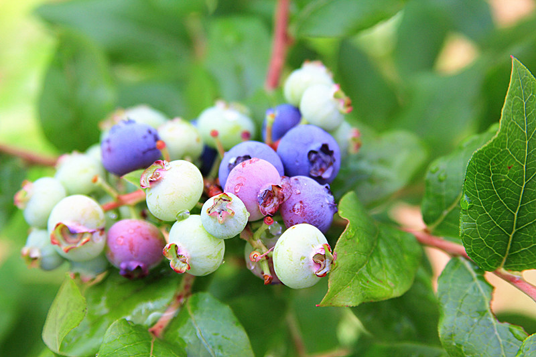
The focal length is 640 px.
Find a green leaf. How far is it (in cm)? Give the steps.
Position in the image: (75, 94)
Endpoints: (68, 151), (80, 35)
Span in pixels = √((80 − 68)² + (151 − 35)²) = 117 px
Physical span ≈ 3.1 cm
Distance from the camera = focal length × physical span ÷ span in pixels = 640 × 3.1 ÷ 117 = 17.0 cm
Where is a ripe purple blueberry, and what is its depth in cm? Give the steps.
Position in the image: (309, 153)
Endpoints: (281, 138), (338, 169)
Span in pixels = √((338 − 281)² + (169 − 138)²) = 65 px
Physical span ≈ 1.3 cm
Distance from the camera = focal length × physical span ÷ span in pixels = 640 × 1.3 ÷ 65 = 12.8 cm
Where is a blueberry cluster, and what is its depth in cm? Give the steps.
Position in the image: (199, 190)
Endpoints: (31, 225), (344, 153)
Span in pixels = √((344 − 31)² + (225 − 153)²) = 321 px
Physical span ≈ 6.3 cm
Distance from the camera = focal length × physical span ÷ span in pixels = 640 × 6.3 ÷ 321 = 12.6 cm
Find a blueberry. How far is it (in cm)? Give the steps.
Position in the image: (246, 155)
Endpoints: (220, 163), (275, 152)
Span in pixels = √((275 − 220)² + (163 − 152)²) = 56 px
Physical span ≈ 1.1 cm
Distance from the camera = focal length × physical span ÷ span in pixels = 640 × 1.1 ÷ 56 = 12.6 cm
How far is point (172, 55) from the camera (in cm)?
23.0
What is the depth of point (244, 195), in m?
0.114
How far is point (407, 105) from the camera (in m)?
0.204
